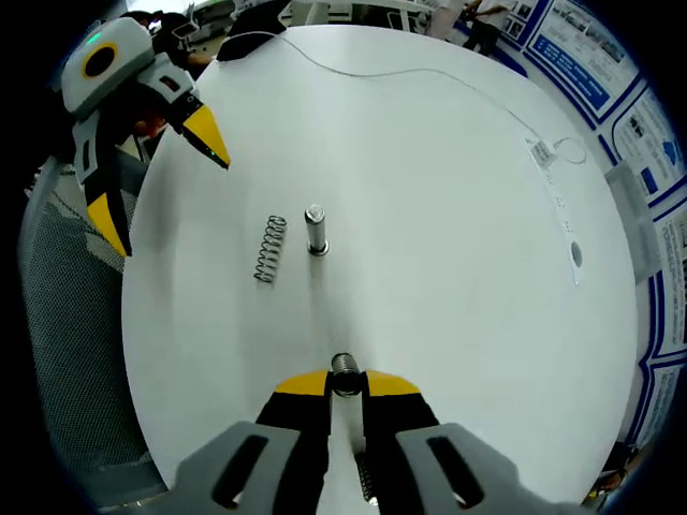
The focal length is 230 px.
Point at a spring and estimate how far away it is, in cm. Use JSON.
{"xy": [275, 231], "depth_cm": 17.7}
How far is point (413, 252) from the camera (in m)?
0.18
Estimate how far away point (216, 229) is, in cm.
17.5
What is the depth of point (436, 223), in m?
0.19
